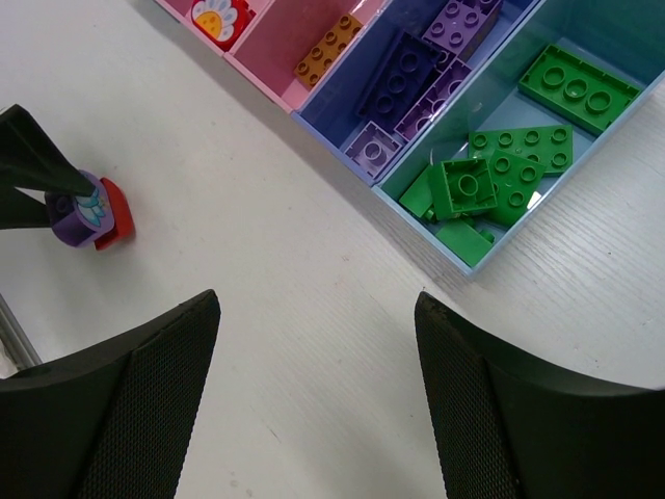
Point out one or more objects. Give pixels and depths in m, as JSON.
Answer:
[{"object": "red lego", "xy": [221, 17], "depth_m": 0.340}, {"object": "orange lego", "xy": [325, 50], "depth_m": 0.328}]

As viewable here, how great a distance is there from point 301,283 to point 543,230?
0.180m

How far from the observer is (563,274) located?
0.264 meters

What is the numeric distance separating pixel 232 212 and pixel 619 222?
0.290 meters

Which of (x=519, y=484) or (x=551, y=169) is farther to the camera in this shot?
(x=551, y=169)

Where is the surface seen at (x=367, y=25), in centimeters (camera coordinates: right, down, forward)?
(2.1, -14.3, 25.2)

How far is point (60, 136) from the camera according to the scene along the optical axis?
0.446 meters

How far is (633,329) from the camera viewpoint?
24.8 centimetres

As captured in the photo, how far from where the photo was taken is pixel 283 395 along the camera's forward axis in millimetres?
324

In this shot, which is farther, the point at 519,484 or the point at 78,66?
the point at 78,66

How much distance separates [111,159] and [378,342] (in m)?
0.328

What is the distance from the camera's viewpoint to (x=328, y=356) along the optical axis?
1.029ft

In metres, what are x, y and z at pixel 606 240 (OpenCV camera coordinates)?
(0.175, -0.010, 0.258)

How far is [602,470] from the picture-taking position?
53mm

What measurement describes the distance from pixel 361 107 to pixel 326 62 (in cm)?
6.4

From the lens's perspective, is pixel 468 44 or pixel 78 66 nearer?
pixel 468 44

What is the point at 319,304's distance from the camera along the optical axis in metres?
0.321

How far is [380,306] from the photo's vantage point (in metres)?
0.304
